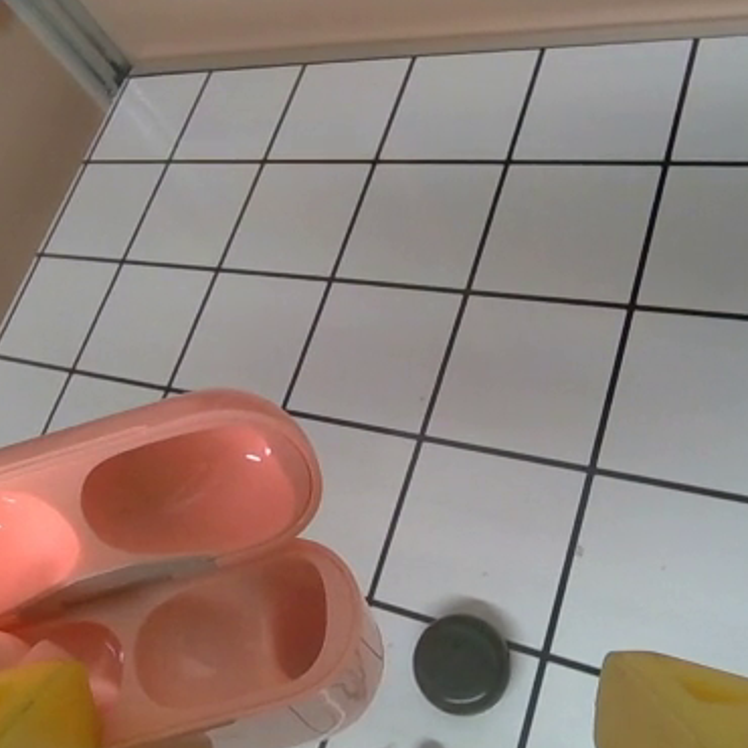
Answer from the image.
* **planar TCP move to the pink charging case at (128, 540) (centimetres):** left: 2.9, then up: 0.6
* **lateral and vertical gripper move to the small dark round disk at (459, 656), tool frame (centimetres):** right: 6.5, then down: 21.8
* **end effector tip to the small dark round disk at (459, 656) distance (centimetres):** 32.5
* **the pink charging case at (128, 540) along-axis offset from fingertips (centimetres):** 2.2
